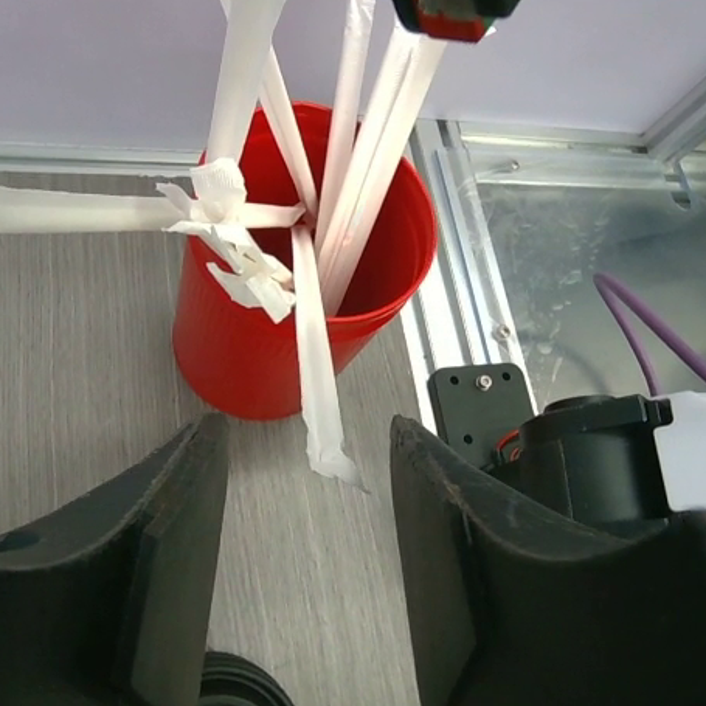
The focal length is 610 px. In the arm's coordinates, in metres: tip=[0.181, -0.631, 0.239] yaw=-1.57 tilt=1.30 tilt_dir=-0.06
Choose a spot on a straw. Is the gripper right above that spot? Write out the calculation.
Straw: at (359, 19)
Spot straight below the gripper: (221, 537)
Gap right in the image ≈ 0.023 m
Gap up in the image ≈ 0.172 m
Image right, in the arm's axes = (cos(yaw), sin(yaw)) = (cos(-1.57), sin(-1.57)) = (0.001, -1.000)
Image up, in the arm's axes = (-sin(yaw), cos(yaw)) = (1.000, 0.001)
Move = gap right * image right + gap up * image up = 0.023 * (0.001, -1.000) + 0.172 * (1.000, 0.001) = (0.172, -0.023) m
New position = tip + move = (0.181, -0.631) + (0.172, -0.023) = (0.353, -0.654) m
Distance to move = sqrt(0.172^2 + (-0.023)^2) = 0.174 m
Lined up (within 0.02 m)? 0.174 >= 0.02, so no
